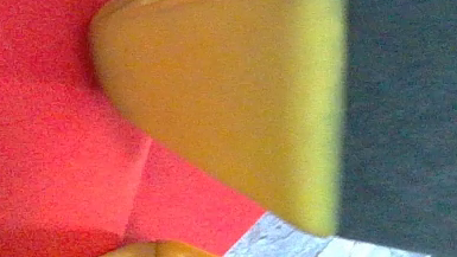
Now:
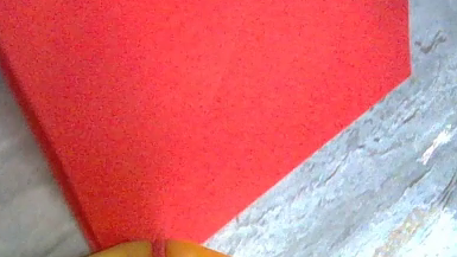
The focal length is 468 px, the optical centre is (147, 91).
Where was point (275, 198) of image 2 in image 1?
out of view
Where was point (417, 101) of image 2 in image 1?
hidden
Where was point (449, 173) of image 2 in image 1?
hidden
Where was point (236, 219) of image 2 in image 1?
out of view
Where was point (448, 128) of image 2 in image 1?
hidden
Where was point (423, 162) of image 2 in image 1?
hidden
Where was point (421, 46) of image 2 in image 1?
hidden
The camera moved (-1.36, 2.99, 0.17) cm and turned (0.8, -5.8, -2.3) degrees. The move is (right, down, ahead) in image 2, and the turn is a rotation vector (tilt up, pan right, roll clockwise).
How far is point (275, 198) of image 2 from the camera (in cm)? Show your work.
Same point in image 1: out of view, so can't triangulate
Estimated depth ≈ 11.1 cm
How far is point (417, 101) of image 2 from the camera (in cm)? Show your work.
Same point in image 1: hidden, so can't triangulate
Estimated depth ≈ 13.6 cm
